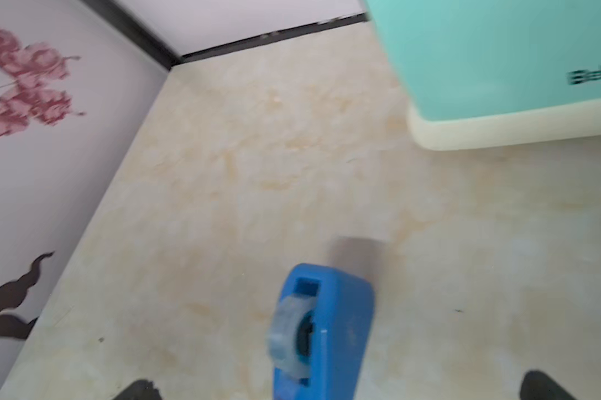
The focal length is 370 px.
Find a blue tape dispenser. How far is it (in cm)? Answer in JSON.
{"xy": [325, 310], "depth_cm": 25.6}
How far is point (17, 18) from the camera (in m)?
0.599
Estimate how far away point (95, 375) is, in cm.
44.7
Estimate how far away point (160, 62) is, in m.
0.757
